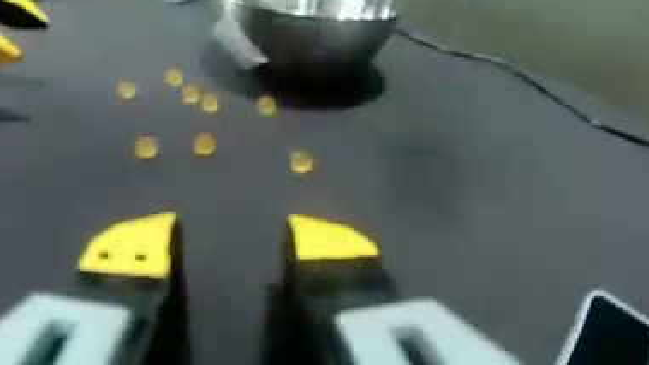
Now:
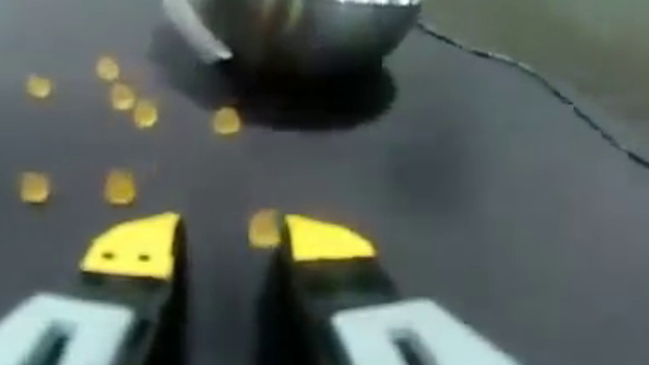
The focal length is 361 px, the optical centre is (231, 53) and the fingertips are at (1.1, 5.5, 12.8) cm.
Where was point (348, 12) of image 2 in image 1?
[344, 27]
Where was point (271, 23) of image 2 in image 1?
[292, 38]
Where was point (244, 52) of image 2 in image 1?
[276, 58]
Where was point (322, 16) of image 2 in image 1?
[325, 31]
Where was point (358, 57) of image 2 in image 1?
[349, 61]
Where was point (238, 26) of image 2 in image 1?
[271, 41]
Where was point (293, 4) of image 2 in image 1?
[307, 24]
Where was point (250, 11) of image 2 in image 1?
[278, 30]
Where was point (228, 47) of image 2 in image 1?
[266, 55]
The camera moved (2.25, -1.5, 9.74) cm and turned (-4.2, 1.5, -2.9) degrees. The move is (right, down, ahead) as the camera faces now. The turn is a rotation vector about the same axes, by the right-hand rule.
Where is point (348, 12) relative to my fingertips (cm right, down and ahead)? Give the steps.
Same point in image 1: (344, 27)
Lens distortion: too large to triangulate
Depth ≈ 17.2 cm
Right of the camera ≈ 5.8 cm
Down from the camera ≈ -2.0 cm
Offset = (right, down, depth) − fingertips = (5.8, -2.0, 17.2) − (1.1, 5.5, 12.8) = (4.7, -7.5, 4.4) cm
Would closing now pinch that exact spot? no
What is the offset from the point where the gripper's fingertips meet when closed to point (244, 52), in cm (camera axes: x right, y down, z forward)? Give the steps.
Same point in image 1: (276, 58)
Lens distortion: small
With the camera's turn undone = (276, 58) rotated by (4.2, -1.5, 2.9) degrees = (267, 34)
Disparity in x = 267 − 244 = 23 px
Pixels from centre = 267 − 231 = 36 px
Depth = (focal length × move right − pixels from centre × move ahead) ÷ disparity = (361 × 2.25 − 36 × 9.74) ÷ 23 = (812.25 − 350.64) ÷ 23 = 461.61 ÷ 23 = 20.1 cm
Right of the camera = (x − centre x) × depth ÷ focal length = (244 − 231) × 20.1 ÷ 361 = 0.7 cm
Down from the camera = (y − centre y) × depth ÷ focal length = (52 − 53) × 20.1 ÷ 361 = -0.1 cm
Offset = (right, down, depth) − fingertips = (0.7, -0.1, 20.1) − (1.1, 5.5, 12.8) = (-0.4, -5.6, 7.3) cm
Would closing now pinch that exact spot? no
